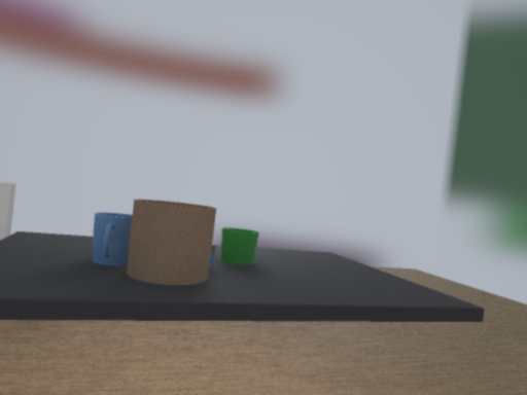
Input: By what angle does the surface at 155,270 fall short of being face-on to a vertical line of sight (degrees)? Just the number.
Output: 89
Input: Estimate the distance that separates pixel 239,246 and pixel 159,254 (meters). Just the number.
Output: 0.302
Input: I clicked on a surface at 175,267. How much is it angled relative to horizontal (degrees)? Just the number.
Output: 89
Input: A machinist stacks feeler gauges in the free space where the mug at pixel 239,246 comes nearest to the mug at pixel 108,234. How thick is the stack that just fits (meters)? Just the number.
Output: 0.214
